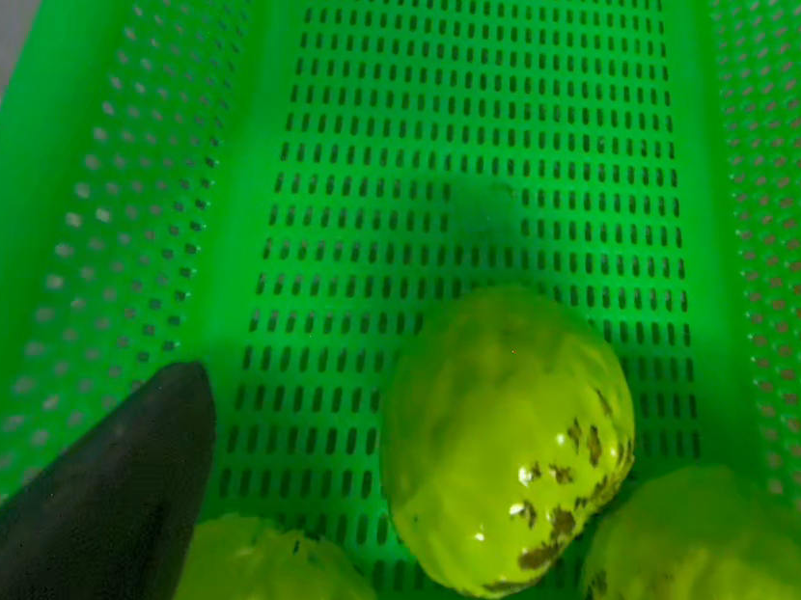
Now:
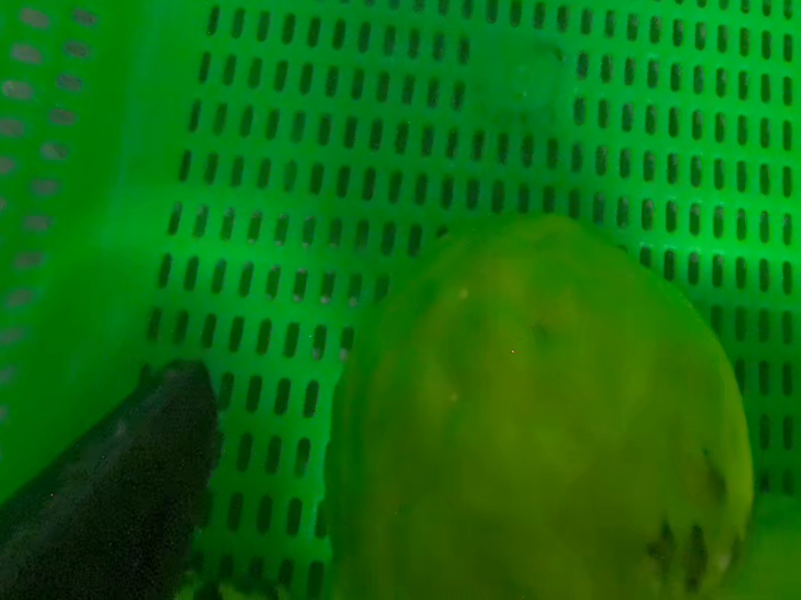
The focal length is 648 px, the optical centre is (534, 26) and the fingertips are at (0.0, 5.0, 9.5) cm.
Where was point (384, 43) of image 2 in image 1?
[393, 190]
